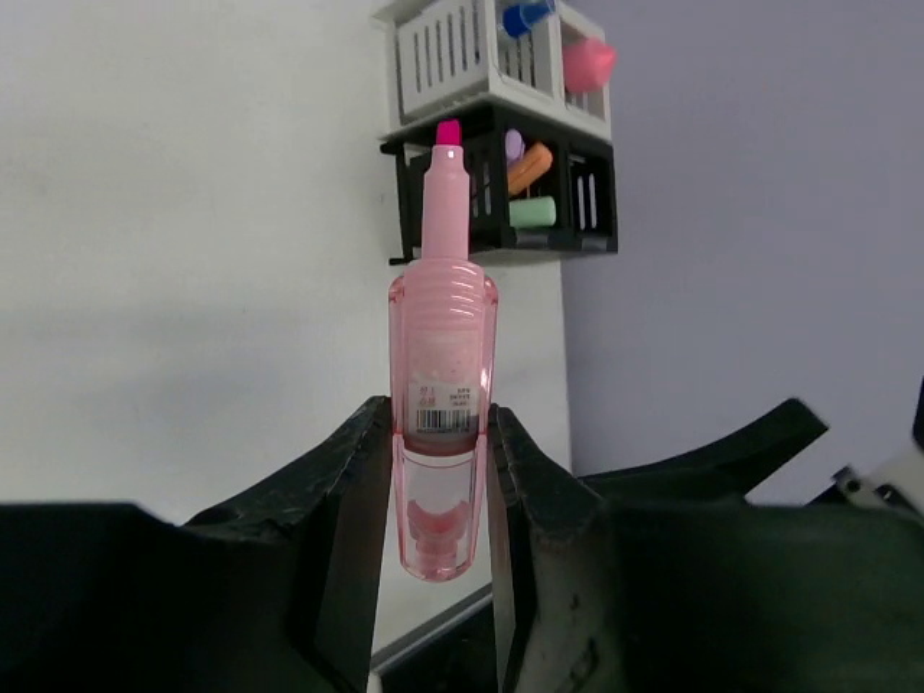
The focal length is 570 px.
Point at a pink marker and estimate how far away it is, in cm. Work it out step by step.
Location: (443, 299)
Edge pixels: (443, 123), (443, 581)
Size in pixels = 581 - 123 = 458 px
Physical size ~ 11.8 cm
Depth = focal length * physical size / size in pixels = 570 * 11.8 / 458 = 14.7 cm
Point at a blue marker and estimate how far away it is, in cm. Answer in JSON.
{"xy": [517, 20], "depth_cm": 44.2}
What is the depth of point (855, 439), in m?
0.569
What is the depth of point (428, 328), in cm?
13.5
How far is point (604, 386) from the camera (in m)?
0.752
